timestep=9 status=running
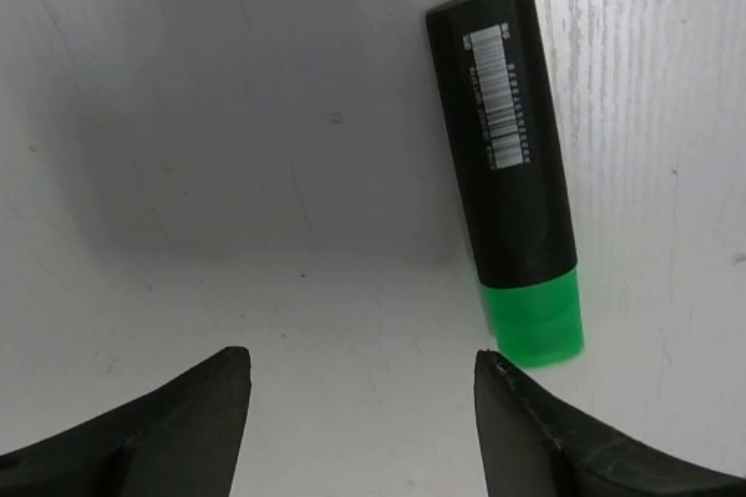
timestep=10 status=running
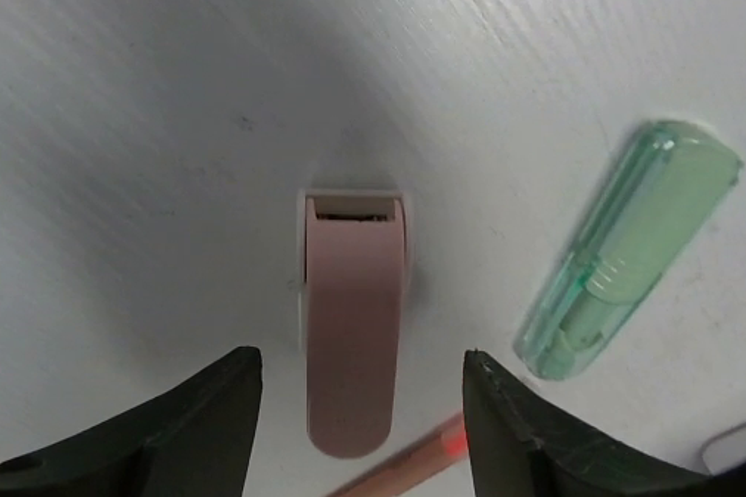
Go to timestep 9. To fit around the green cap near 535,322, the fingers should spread 1.0 inches.
